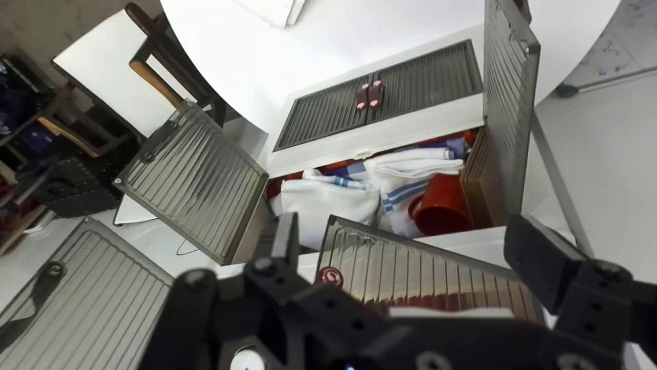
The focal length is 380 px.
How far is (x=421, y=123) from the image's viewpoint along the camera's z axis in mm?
594

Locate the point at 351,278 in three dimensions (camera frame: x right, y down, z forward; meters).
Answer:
(0.026, 0.105, 0.431)

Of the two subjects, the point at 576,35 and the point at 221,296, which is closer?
the point at 221,296

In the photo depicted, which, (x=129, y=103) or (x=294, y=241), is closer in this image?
(x=294, y=241)

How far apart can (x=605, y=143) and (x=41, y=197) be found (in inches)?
79.38

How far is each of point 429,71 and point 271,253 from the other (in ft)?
2.150

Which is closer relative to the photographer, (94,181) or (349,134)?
(349,134)

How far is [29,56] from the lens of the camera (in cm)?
199.4

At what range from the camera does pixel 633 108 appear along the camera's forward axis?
0.826 meters

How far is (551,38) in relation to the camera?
2.323ft

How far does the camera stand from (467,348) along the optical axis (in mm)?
85

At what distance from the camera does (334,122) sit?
72.4 centimetres

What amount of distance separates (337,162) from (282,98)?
380 mm

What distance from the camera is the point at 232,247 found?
576 mm

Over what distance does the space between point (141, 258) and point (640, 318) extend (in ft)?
1.518

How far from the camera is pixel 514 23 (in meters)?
0.301

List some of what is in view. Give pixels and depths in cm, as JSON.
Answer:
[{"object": "red mug", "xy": [444, 206], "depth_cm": 53.7}]

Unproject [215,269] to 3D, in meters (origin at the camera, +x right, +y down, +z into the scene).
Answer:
(-0.165, 0.121, 0.552)
